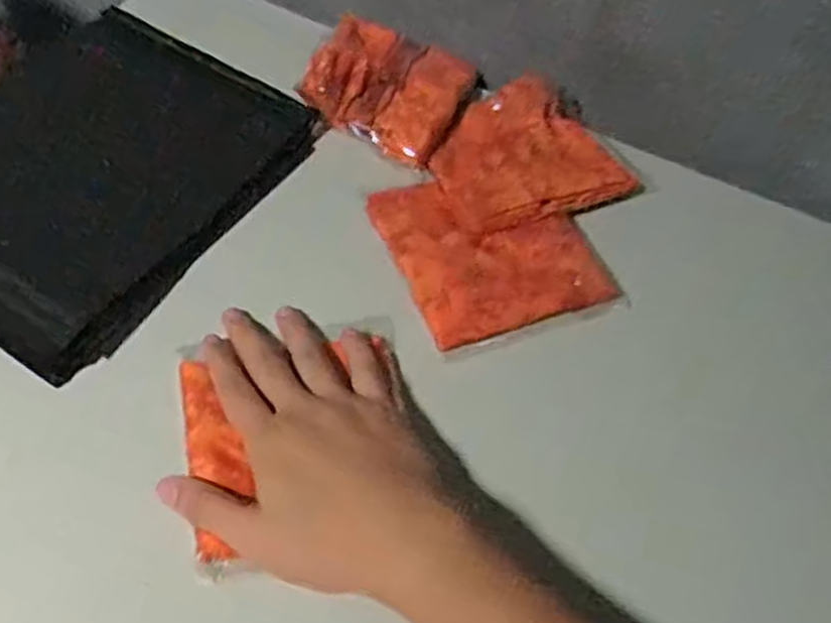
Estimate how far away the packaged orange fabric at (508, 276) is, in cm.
50.7
